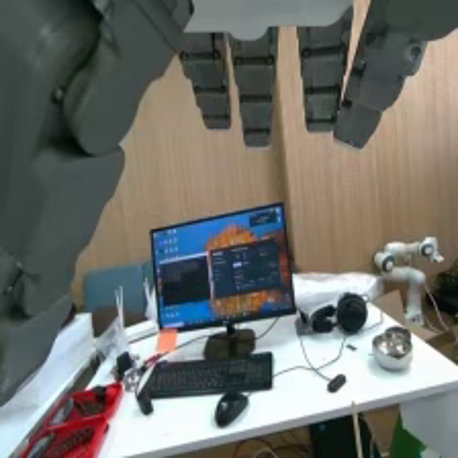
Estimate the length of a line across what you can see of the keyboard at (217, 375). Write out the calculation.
Actual size ≈ 42.7 cm
Endpoints: (147, 382), (269, 371)
Size in the image = √((269 − 147)² + (382 − 371)²) = 122 px
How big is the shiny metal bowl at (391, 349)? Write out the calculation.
Actual size ≈ 10.8 cm
Endpoints: (373, 349), (411, 349)
Size in the image = 411 − 373 = 38 px
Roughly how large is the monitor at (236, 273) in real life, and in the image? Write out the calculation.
Actual size ≈ 53.8 cm
Endpoints: (156, 283), (290, 267)
Size in the image = √((290 − 156)² + (283 − 267)²) = 135 px
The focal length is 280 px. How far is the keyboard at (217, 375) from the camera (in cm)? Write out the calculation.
Depth = focal length × actual size ÷ size in the image = 280 × 42.7 ÷ 122 = 98.0 cm
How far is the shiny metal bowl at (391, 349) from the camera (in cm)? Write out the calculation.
Depth = focal length × actual size ÷ size in the image = 280 × 10.8 ÷ 38 = 79.6 cm
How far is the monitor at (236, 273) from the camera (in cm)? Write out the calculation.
Depth = focal length × actual size ÷ size in the image = 280 × 53.8 ÷ 135 = 111.6 cm
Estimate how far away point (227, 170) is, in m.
2.790
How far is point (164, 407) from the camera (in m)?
0.863
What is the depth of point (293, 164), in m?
2.539
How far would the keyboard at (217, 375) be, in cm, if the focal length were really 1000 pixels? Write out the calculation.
Depth = focal length × actual size ÷ size in the image = 1000 × 42.7 ÷ 122 = 350.0 cm
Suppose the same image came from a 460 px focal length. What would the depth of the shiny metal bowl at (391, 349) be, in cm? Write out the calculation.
Depth = focal length × actual size ÷ size in the image = 460 × 10.8 ÷ 38 = 130.7 cm
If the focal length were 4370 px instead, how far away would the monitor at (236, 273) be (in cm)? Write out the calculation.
Depth = focal length × actual size ÷ size in the image = 4370 × 53.8 ÷ 135 = 1741.5 cm
